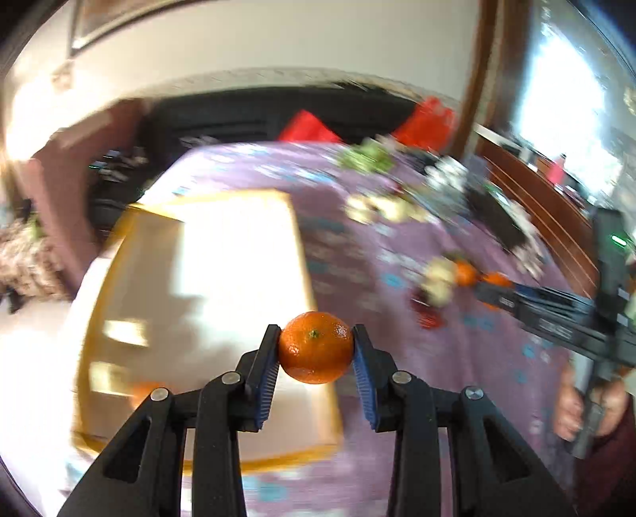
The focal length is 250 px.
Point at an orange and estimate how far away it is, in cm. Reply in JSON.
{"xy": [316, 346], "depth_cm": 9.9}
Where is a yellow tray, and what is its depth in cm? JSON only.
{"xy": [265, 272], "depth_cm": 27.2}
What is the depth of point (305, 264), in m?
0.292
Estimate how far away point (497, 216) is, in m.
0.396
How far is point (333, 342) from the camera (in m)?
0.101
